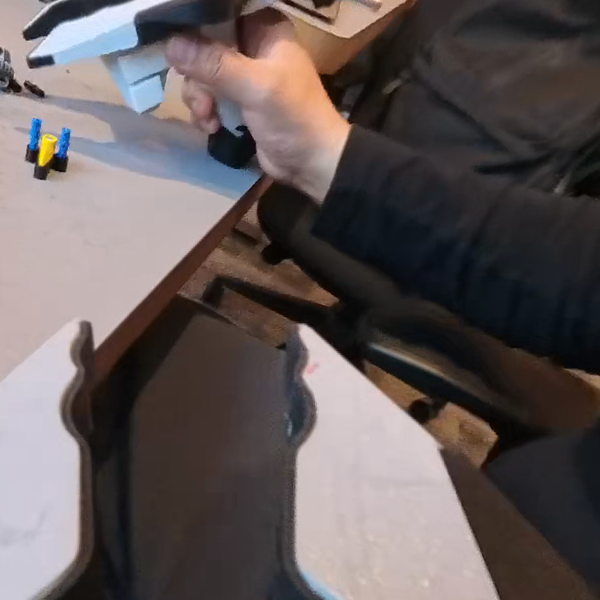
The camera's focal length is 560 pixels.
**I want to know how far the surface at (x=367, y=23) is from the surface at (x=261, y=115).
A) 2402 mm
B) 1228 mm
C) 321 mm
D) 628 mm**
C) 321 mm

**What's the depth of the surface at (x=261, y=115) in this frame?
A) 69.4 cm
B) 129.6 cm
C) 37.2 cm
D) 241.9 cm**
C) 37.2 cm

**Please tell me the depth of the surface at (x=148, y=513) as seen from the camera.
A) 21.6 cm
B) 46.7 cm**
A) 21.6 cm

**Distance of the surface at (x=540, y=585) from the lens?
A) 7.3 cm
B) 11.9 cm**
A) 7.3 cm

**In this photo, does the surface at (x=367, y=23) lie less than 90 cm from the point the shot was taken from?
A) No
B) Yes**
B) Yes

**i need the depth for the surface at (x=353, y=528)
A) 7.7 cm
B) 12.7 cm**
A) 7.7 cm

